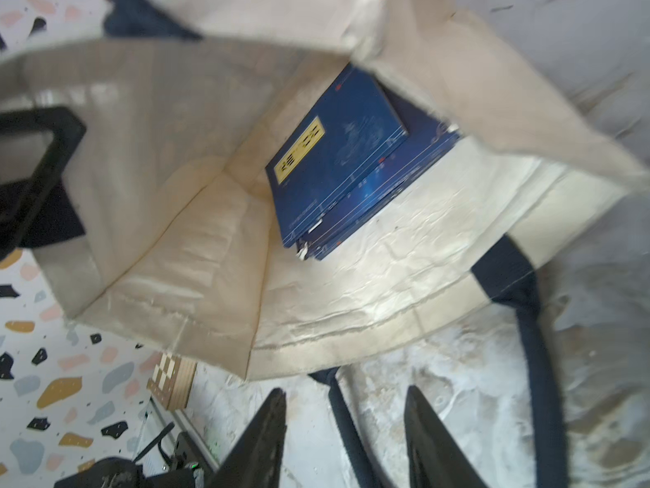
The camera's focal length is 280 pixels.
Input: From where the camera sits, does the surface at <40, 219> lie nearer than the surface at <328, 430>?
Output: yep
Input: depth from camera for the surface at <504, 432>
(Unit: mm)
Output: 167 mm
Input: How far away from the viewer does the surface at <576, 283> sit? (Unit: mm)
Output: 160 mm
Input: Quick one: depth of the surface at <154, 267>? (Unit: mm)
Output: 256 mm
